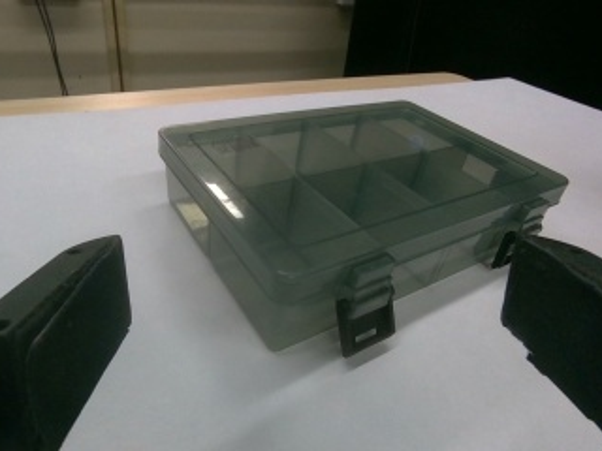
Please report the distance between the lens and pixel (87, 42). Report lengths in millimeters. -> 1225 mm
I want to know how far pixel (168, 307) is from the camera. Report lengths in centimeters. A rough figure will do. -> 18 cm
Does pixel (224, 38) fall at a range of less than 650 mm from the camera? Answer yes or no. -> No
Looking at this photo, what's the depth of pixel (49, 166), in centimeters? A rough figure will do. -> 26 cm
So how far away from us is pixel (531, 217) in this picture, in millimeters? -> 226 mm
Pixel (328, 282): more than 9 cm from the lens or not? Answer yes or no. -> Yes
